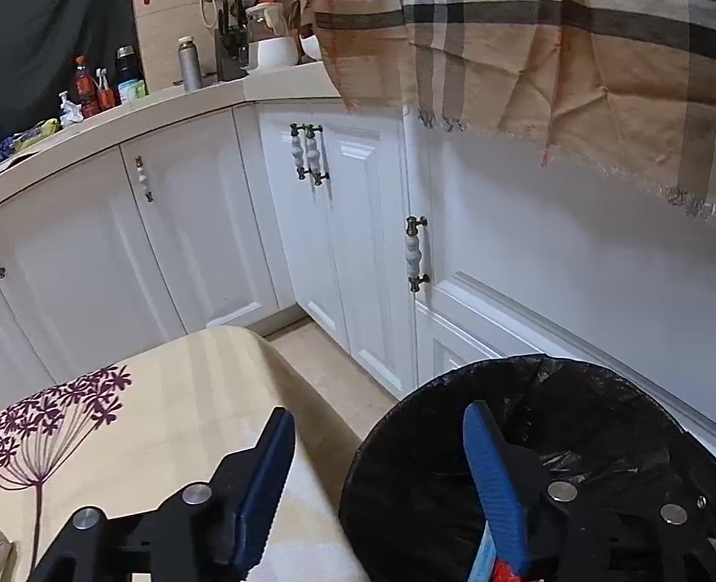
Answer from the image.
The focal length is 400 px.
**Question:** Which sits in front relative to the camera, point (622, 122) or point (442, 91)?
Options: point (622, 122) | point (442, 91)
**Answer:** point (622, 122)

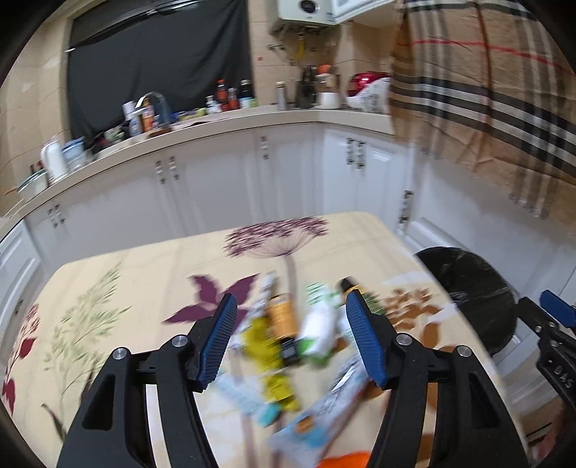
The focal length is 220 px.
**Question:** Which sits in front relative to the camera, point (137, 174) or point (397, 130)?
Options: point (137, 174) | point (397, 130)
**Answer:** point (397, 130)

